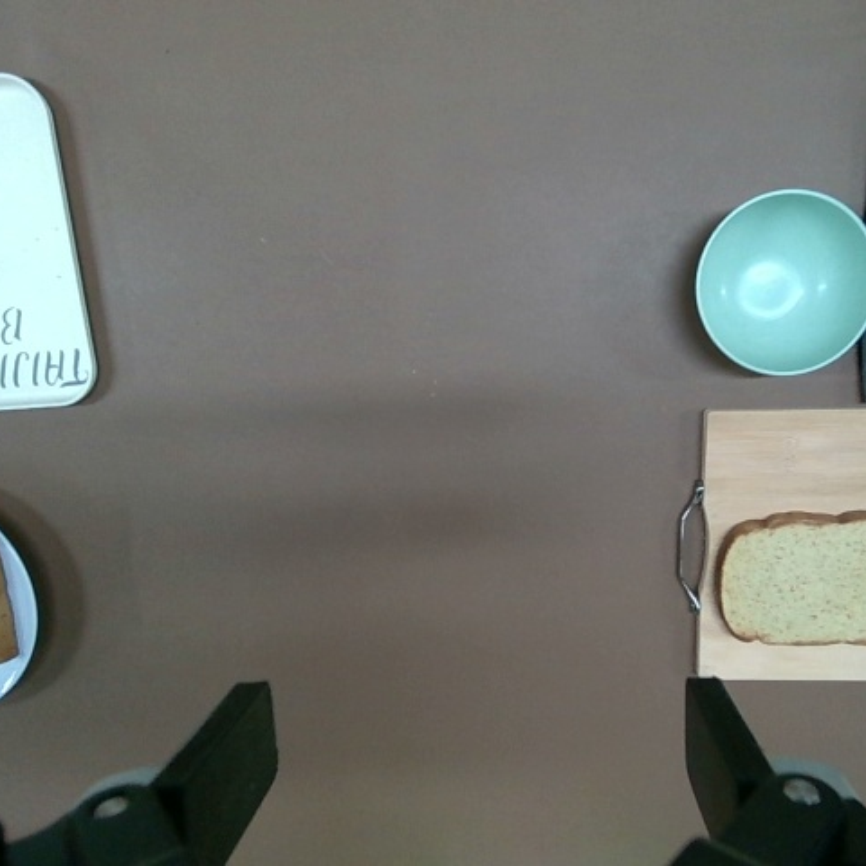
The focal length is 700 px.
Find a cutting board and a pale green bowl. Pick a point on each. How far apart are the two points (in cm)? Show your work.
Cutting board: at (830, 460), depth ≈ 57.0 cm
Pale green bowl: at (789, 266), depth ≈ 53.9 cm
Offset in the image plane ≈ 15.9 cm
Depth offset = 57.0 − 53.9 = 3.1 cm
Total distance = √(offset in the image plane² + depth offset²) = √(15.9² + 3.1²) = 16.2 cm
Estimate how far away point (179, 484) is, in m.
0.608
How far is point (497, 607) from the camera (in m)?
0.613
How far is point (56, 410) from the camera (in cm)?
60.2
